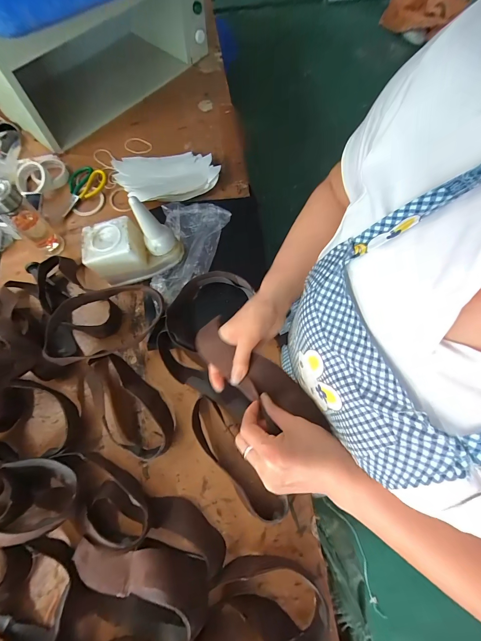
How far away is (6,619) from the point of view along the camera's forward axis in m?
0.473

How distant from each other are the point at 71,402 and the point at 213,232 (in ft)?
1.660

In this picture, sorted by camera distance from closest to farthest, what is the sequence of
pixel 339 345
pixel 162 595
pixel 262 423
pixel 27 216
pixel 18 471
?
1. pixel 339 345
2. pixel 262 423
3. pixel 162 595
4. pixel 18 471
5. pixel 27 216

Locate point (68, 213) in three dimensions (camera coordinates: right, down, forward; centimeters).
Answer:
(-47.6, -29.6, 79.8)

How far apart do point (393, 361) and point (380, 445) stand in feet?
0.237

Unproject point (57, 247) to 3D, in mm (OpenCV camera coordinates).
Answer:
(-483, -193, 760)

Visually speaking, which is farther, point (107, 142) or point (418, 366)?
point (107, 142)

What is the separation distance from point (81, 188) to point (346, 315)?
2.869 feet

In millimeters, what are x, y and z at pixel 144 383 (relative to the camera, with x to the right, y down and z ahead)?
(-212, 138, 636)

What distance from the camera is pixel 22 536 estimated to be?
46.3 centimetres

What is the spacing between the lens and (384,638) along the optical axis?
0.979 meters

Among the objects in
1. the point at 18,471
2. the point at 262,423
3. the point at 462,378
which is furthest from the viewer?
the point at 18,471

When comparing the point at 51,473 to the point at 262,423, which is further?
the point at 51,473

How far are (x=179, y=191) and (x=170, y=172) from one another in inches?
4.12

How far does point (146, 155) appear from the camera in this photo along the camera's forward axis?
86.5cm

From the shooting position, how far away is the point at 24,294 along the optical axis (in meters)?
0.708

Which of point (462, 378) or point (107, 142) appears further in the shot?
point (107, 142)

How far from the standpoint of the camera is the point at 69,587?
489 mm

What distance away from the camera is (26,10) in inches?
22.65

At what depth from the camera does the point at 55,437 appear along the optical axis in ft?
1.986

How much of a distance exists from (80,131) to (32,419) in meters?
1.226

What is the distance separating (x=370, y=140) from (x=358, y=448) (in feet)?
0.900

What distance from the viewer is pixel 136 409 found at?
25.04 inches
